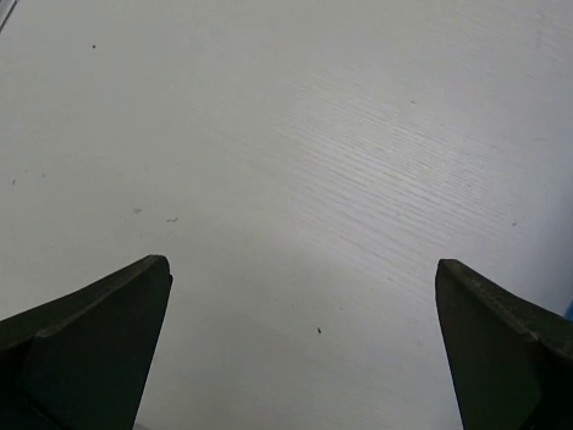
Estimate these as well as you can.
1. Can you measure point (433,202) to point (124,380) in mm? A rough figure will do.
274mm.
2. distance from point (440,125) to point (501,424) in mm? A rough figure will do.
289mm.
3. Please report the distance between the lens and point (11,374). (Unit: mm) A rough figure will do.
79mm.
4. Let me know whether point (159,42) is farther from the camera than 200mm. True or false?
True.
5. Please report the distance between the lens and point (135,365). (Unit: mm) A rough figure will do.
128mm.
